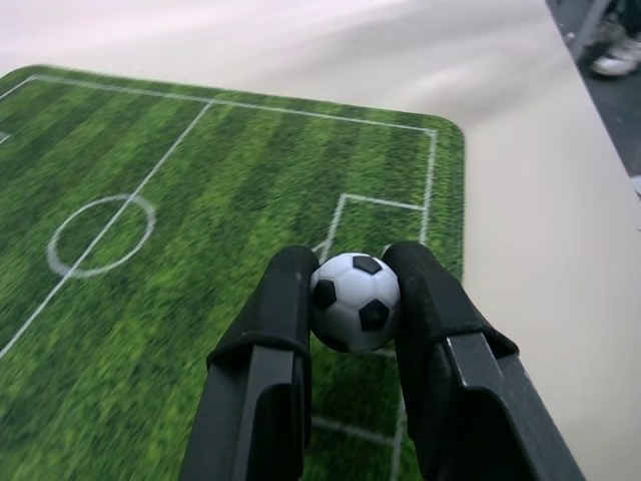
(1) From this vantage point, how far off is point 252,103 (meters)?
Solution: 0.20 meters
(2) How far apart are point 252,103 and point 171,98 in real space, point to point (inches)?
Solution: 2 inches
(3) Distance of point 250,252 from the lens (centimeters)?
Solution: 13 centimeters
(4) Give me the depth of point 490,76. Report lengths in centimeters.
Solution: 21 centimeters
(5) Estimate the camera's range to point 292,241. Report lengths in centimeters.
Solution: 13 centimeters
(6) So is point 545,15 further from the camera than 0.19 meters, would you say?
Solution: yes
